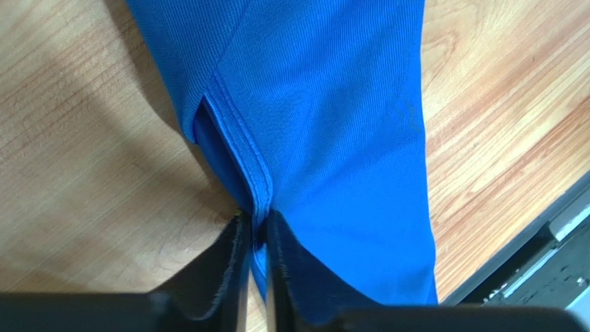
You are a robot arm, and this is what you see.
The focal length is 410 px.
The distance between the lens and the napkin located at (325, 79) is 14.0 centimetres.
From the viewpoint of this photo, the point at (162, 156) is 12.5 centimetres away.
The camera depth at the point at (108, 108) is 11.0 centimetres.
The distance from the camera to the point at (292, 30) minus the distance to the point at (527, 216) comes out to -15.1 centimetres.
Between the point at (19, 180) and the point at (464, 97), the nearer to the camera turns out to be the point at (19, 180).
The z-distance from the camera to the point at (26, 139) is 10.2 centimetres.
